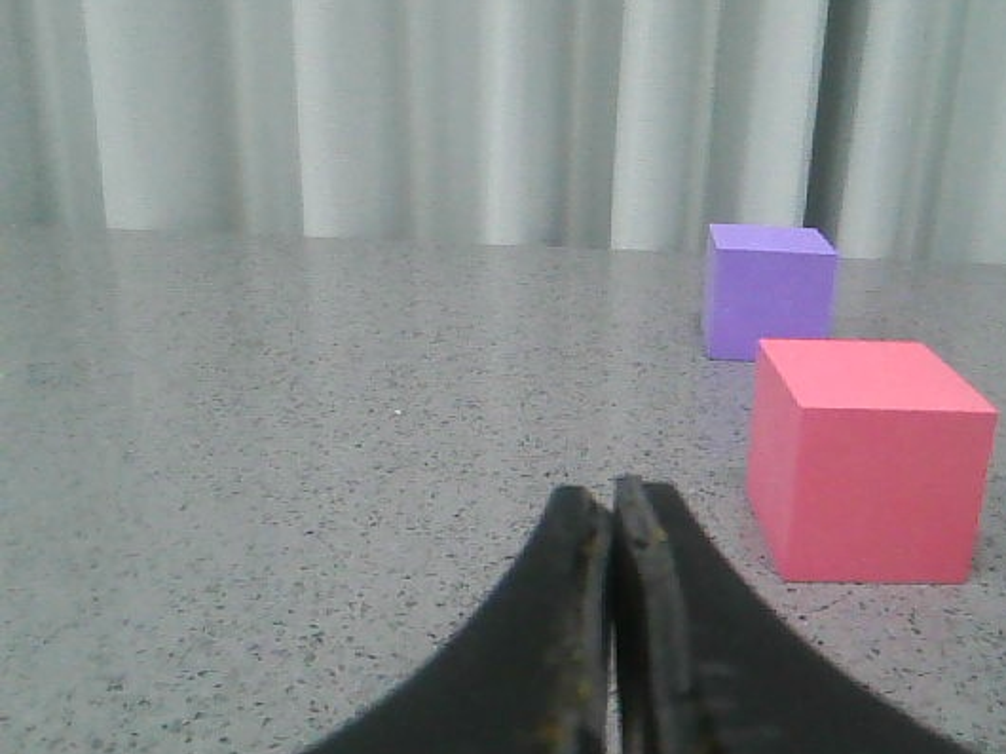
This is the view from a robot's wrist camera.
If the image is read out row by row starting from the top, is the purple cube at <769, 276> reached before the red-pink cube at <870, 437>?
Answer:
Yes
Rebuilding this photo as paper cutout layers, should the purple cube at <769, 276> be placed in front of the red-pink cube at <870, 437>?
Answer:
No
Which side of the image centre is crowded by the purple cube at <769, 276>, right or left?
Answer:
Right
